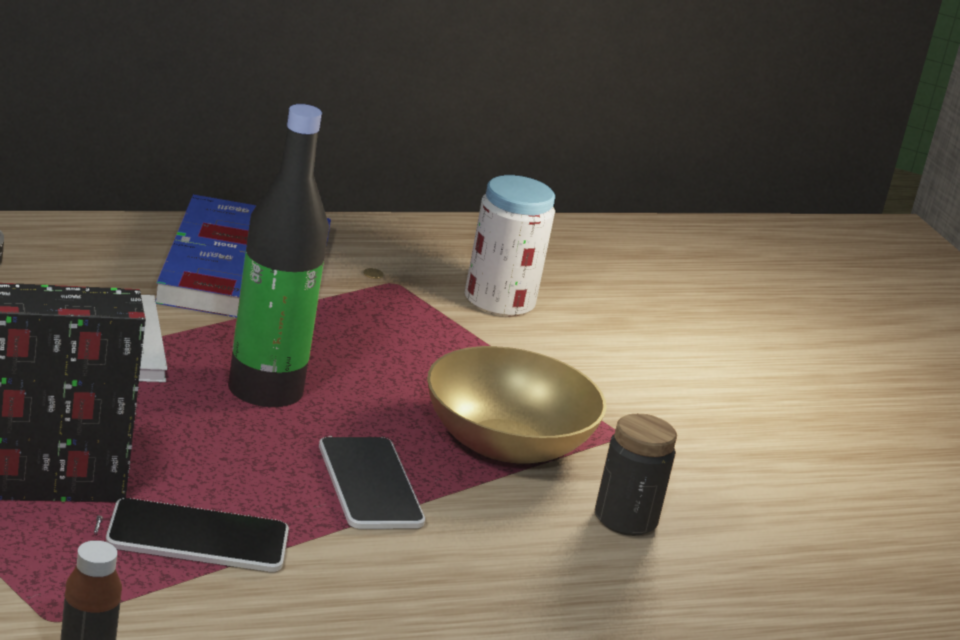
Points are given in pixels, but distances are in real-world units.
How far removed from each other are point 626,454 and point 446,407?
7.38 inches

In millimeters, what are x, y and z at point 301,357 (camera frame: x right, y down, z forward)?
(-175, 37, 2077)

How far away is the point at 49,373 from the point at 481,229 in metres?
0.649

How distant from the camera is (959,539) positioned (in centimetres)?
208.7

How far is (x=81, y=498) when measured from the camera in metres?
1.878

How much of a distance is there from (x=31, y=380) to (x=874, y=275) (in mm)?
1204

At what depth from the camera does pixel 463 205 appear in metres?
2.703

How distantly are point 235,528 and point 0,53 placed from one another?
2.572 feet

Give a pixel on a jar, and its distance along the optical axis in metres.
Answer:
(636, 474), 1.952 metres

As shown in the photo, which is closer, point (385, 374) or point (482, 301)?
point (385, 374)

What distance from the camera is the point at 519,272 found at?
7.624ft

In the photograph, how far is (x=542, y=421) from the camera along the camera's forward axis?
213.8 centimetres

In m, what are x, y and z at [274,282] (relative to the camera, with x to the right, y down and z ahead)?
(-0.197, -0.036, 2.023)

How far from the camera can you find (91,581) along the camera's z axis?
1631mm

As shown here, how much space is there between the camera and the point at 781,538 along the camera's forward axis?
203.1 cm

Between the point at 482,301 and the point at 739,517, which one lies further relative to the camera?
the point at 482,301

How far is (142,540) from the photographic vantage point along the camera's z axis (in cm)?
182.9

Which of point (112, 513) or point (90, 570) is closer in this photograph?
point (90, 570)
